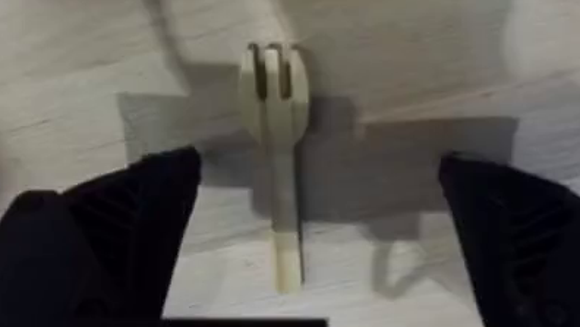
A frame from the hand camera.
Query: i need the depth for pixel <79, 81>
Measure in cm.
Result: 20.2 centimeters.
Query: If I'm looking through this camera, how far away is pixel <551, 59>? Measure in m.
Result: 0.178 meters.
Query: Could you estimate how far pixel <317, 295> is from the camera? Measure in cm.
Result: 24.7 centimeters.
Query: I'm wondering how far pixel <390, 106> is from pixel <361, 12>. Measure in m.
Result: 0.037 meters.
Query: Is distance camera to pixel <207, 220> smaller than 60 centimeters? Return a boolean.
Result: True
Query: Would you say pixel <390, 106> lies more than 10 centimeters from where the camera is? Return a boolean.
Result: True
